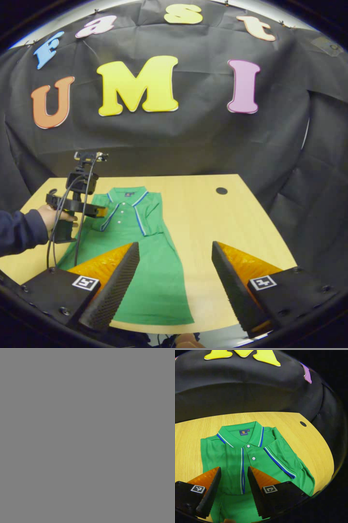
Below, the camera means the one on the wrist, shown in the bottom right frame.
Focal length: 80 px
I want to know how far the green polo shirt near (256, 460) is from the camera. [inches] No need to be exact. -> 8 in, roughly.
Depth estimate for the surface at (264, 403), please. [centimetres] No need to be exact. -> I'd say 36 cm.
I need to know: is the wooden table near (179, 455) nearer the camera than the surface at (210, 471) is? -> No
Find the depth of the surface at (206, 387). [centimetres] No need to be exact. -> I'd say 18 cm.
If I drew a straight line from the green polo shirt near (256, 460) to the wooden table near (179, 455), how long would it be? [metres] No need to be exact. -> Close to 0.25 m.
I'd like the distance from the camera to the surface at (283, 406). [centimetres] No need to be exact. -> Estimated at 42 cm.
